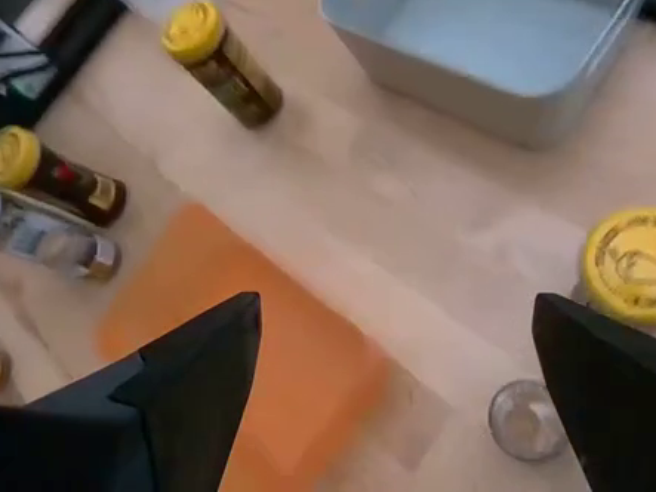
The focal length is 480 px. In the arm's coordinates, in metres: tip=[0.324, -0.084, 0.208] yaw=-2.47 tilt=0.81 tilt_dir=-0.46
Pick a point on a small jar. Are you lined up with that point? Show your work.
Small jar: pixel (524, 418)
Going straight down, the gripper lands at: (514, 371)
Error right in the picture ≈ 0.009 m
Error up in the picture ≈ -0.026 m
Picture right, in the arm's axes = (cos(yaw), sin(yaw)) = (cos(-2.47), sin(-2.47)) = (-0.783, -0.622)
Picture up, in the arm's axes = (-sin(yaw), cos(yaw)) = (0.622, -0.783)
Move = error right · picture right + error up · picture up = 0.009 · (-0.783, -0.622) + (-0.026) · (0.622, -0.783) = (-0.023, 0.015) m
Goal = tip + move = (0.324, -0.084) + (-0.023, 0.015) = (0.301, -0.069) m
Length of the move = √((-0.023)² + 0.015²) = 0.027 m
Lined up (within 0.02 m)? 0.027 ≥ 0.02, so no
